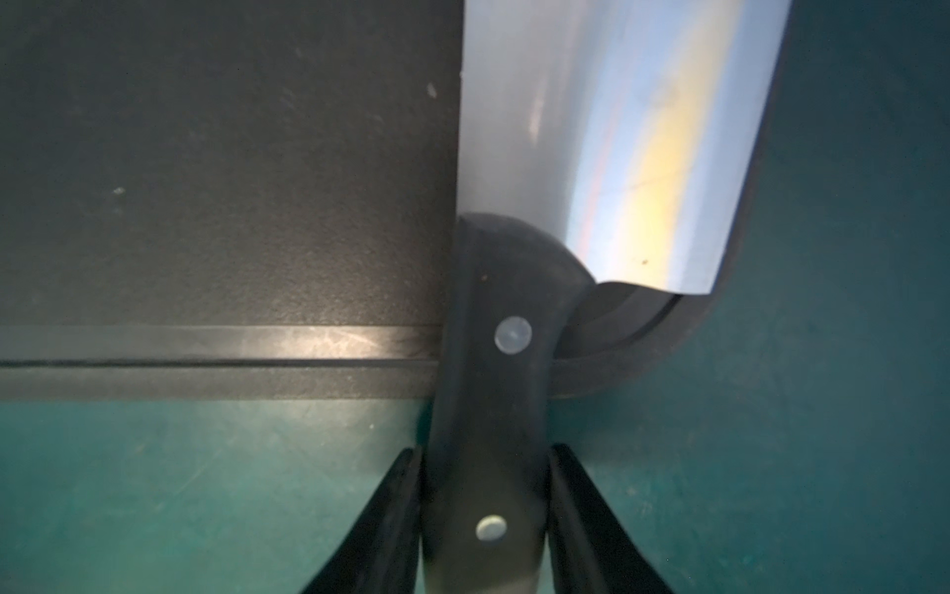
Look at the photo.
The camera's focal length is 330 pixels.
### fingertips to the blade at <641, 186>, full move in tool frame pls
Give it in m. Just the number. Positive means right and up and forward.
(0.032, 0.074, 0.012)

